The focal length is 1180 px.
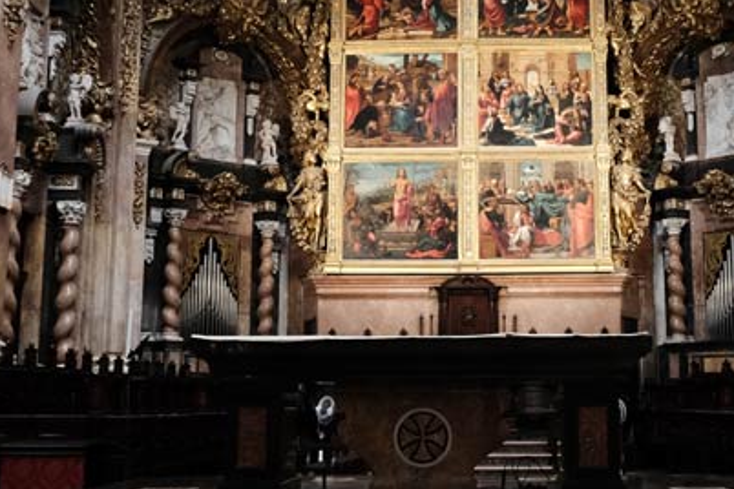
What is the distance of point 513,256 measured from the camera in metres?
19.3

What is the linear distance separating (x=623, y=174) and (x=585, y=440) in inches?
451

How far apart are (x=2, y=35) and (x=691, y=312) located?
11941 millimetres

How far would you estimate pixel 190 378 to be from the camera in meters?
15.5

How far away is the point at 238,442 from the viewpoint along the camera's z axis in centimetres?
861

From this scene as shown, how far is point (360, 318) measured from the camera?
63.9 feet

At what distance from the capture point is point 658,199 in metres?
19.9

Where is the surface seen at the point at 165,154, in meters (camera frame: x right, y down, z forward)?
(-3.22, -1.47, 19.22)

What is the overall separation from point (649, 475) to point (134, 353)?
24.7 ft

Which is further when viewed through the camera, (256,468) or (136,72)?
(136,72)

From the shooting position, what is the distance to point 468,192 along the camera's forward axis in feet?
64.1

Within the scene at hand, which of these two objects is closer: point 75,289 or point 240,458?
point 240,458

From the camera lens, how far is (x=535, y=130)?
1970 cm

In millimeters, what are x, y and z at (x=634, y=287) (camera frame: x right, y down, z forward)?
(4584, 732, 19913)

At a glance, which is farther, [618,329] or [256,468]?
[618,329]

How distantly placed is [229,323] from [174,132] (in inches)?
128

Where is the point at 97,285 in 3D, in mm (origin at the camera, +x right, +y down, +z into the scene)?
(-3944, 592, 17759)

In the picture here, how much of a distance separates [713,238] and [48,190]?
10553mm

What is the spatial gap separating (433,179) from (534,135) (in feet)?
6.08

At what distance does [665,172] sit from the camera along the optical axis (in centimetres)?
1973

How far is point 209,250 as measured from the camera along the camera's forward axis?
1972 centimetres
